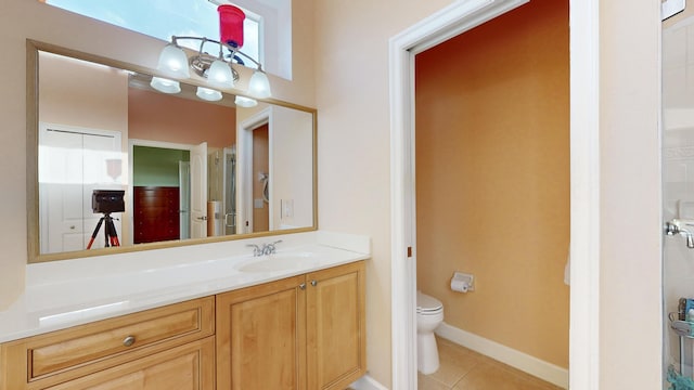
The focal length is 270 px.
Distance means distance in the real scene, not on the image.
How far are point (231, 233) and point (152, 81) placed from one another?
36.4 inches

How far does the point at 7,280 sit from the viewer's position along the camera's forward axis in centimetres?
105

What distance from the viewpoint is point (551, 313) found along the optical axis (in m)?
1.76

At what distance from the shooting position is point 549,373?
175 cm

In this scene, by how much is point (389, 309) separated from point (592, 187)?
111 centimetres

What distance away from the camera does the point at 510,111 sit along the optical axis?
195 cm

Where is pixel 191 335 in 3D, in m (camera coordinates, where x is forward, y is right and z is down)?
(1.05, -0.60, 0.54)

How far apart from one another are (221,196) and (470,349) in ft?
7.09

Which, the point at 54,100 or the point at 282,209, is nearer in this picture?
the point at 54,100

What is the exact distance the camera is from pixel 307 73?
6.67 feet

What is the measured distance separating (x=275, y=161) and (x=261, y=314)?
1075 millimetres

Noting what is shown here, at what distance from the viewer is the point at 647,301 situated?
811 millimetres

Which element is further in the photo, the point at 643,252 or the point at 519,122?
the point at 519,122

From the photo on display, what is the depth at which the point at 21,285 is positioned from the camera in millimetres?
1083

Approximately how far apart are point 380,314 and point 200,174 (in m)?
1.35

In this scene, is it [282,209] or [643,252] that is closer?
[643,252]

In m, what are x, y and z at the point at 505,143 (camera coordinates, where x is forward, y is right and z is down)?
(1.98, 1.15, -0.37)

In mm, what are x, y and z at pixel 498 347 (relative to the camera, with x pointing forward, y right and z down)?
(1998, 1103, 1111)

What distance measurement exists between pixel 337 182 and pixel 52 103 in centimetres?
144

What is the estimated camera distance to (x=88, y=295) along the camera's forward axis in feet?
3.49

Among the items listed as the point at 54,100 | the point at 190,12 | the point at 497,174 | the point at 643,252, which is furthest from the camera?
the point at 497,174

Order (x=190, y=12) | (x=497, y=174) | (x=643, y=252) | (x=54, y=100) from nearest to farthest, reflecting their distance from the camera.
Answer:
(x=643, y=252), (x=54, y=100), (x=190, y=12), (x=497, y=174)

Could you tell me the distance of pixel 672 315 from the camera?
32.9 inches
